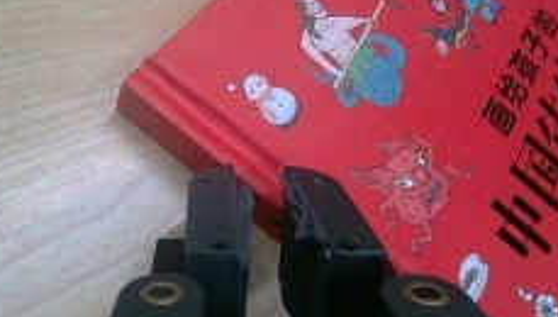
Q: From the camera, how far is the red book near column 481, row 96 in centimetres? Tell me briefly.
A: 14.4cm, roughly.
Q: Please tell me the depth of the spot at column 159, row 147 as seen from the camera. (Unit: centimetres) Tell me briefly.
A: 10.5cm from the camera.
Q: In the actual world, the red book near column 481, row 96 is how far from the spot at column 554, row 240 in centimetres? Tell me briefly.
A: I'd say 4.0cm.
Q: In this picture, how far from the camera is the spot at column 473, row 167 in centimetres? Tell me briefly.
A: 12.8cm.
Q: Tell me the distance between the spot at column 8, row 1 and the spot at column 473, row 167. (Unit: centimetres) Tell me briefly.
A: ~11.1cm
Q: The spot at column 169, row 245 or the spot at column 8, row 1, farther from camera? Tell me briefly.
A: The spot at column 8, row 1, I'd say.
